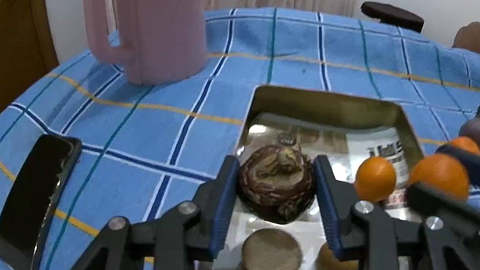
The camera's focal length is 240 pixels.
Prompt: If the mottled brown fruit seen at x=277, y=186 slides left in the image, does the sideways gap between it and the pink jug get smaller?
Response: yes

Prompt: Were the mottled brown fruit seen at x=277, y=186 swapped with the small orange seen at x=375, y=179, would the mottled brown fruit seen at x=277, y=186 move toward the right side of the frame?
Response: yes

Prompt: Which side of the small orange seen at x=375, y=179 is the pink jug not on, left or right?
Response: right

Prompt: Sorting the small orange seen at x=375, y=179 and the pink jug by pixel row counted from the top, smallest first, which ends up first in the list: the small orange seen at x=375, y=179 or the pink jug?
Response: the pink jug

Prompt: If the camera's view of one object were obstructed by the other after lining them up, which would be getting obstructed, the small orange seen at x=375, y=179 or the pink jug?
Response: the pink jug

